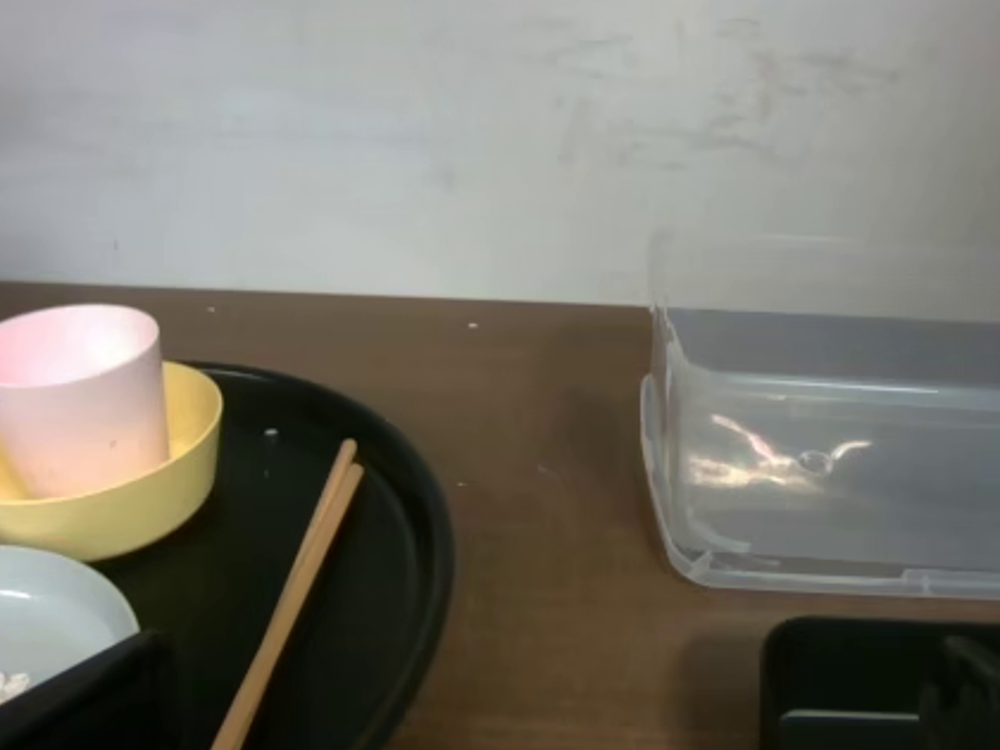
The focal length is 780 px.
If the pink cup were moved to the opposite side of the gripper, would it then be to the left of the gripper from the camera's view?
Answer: no
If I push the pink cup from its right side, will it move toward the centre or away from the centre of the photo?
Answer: away from the centre
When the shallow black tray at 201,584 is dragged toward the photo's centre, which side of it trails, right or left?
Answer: left
